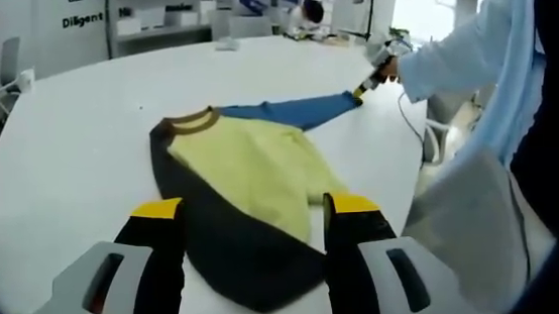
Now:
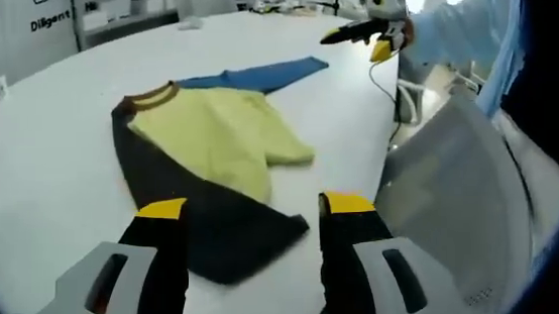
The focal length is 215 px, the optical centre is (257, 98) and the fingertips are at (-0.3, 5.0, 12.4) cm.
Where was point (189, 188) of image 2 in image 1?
[230, 221]
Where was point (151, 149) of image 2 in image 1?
[191, 177]
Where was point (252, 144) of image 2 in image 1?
[294, 182]
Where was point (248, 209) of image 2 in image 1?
[288, 246]
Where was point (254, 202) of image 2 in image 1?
[296, 241]
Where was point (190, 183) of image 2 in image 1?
[231, 216]
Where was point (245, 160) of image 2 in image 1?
[287, 197]
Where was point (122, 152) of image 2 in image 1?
[160, 176]
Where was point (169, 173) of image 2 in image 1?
[209, 203]
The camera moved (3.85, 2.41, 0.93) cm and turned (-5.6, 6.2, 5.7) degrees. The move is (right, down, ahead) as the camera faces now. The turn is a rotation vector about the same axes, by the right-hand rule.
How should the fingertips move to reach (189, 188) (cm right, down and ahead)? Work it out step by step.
Match in image 1: (230, 221)
Lens distortion: too large to triangulate
Depth by eye ≈ 21.7 cm
Right of the camera ≈ -7.6 cm
Down from the camera ≈ 10.1 cm
Offset = (right, down, depth) - fingertips = (-7.6, 10.1, 21.7) - (-0.3, 5.0, 12.4) = (-7.3, 5.1, 9.3) cm
Between the fingers? no
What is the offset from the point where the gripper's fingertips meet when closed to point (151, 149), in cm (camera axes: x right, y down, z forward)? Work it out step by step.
Match in image 1: (191, 177)
Lens distortion: too large to triangulate
Depth by eye ≈ 26.6 cm
Right of the camera ≈ -14.6 cm
Down from the camera ≈ 7.1 cm
Offset = (right, down, depth) - fingertips = (-14.6, 7.1, 26.6) - (-0.3, 5.0, 12.4) = (-14.3, 2.1, 14.2) cm
Between the fingers? no
